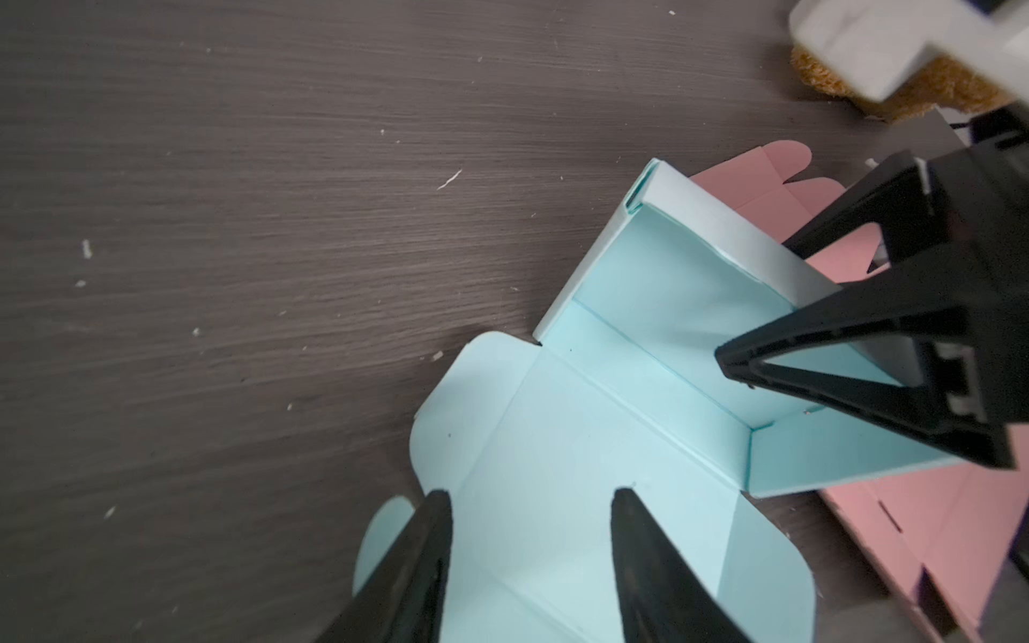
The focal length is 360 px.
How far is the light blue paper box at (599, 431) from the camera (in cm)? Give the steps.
Physical span ≈ 22.9 cm
Opposite edges: (479, 335), (814, 603)
Span in the image = √((814 − 479)² + (603 − 335)²) = 429 px
Distance = focal length × physical span / span in the image = 360 × 22.9 / 429 = 19.2 cm
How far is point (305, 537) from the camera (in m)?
0.157
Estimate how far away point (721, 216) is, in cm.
14.6
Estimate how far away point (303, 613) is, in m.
0.148
